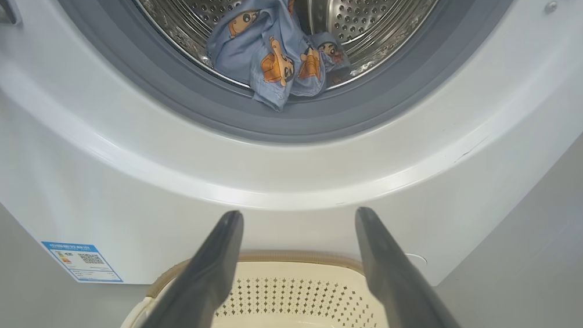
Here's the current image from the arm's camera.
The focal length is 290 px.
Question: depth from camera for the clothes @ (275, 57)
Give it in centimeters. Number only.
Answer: 25.9

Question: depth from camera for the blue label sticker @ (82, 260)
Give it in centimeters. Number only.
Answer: 35.0

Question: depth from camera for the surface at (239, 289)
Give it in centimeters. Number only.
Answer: 35.4

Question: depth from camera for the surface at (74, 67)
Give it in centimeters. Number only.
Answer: 20.3

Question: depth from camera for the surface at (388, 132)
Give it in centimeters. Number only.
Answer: 24.7

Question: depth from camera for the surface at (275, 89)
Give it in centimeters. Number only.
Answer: 25.7

